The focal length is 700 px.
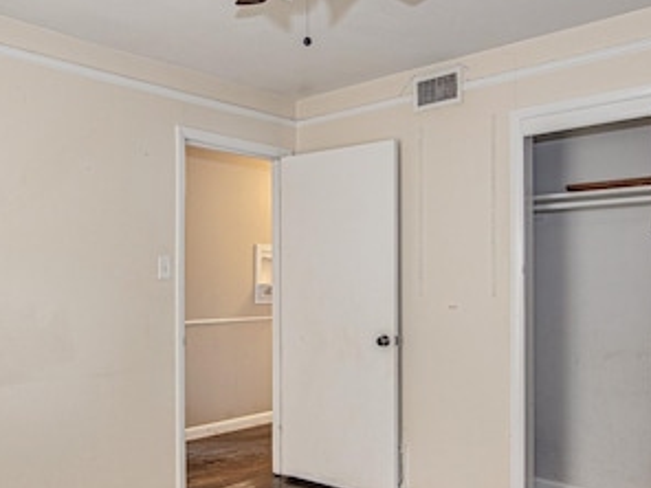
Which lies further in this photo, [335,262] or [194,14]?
[335,262]

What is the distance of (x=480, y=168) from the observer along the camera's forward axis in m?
3.84

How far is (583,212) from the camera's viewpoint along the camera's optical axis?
4325 millimetres

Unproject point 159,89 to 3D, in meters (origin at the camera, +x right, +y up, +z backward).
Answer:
(-0.92, 0.84, -3.82)

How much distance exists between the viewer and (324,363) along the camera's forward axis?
4367 millimetres

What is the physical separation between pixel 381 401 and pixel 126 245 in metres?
1.71

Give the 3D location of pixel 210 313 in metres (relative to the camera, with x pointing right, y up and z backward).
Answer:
(-0.97, -0.58, -5.72)

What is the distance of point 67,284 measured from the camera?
10.9ft

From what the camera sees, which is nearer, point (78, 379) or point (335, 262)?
point (78, 379)

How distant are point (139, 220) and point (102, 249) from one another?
0.91ft

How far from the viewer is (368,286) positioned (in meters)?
4.18

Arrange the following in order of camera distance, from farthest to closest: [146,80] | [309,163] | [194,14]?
[309,163] → [146,80] → [194,14]

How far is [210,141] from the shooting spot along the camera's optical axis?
13.5ft

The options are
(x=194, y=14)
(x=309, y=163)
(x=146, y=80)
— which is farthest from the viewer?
(x=309, y=163)

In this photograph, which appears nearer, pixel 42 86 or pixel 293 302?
pixel 42 86

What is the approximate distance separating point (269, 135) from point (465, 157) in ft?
4.23

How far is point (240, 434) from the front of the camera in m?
5.73

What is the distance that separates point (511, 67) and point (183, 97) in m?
1.75

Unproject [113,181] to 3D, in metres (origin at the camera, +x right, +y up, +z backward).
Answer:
(-1.11, 0.32, -3.56)

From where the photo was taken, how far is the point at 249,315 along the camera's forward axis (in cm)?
604

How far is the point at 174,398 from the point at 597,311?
2509 millimetres

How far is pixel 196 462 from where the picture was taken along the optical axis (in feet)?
15.7

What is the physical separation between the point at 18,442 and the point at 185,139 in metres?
1.87
